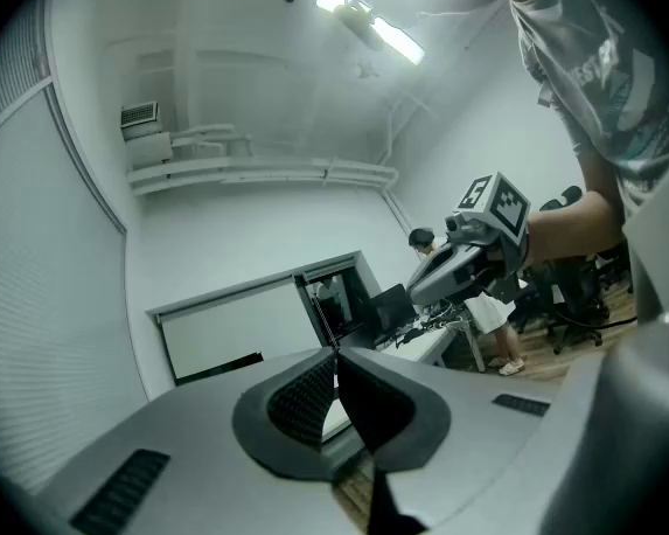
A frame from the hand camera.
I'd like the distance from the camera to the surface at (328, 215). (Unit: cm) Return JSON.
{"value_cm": 216.2}
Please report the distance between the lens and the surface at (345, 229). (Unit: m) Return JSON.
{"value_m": 2.172}
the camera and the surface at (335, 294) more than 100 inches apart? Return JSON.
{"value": false}
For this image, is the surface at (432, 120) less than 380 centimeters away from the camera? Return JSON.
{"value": true}
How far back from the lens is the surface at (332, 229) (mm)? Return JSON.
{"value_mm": 2083}
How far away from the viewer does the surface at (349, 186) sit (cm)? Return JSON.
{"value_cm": 263.0}
